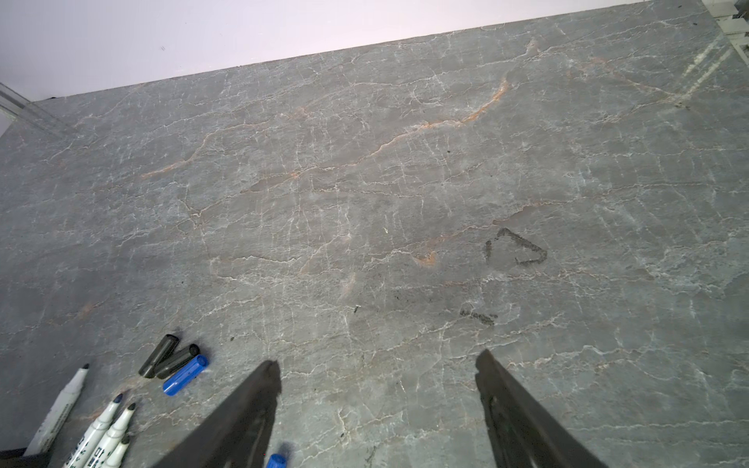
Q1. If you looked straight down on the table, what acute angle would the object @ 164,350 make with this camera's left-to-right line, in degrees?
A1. 61°

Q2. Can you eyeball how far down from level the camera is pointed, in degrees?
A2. 64°

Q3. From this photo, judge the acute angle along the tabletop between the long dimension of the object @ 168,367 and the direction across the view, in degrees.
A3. 32°

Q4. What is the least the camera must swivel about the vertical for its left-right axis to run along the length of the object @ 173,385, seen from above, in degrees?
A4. 40°

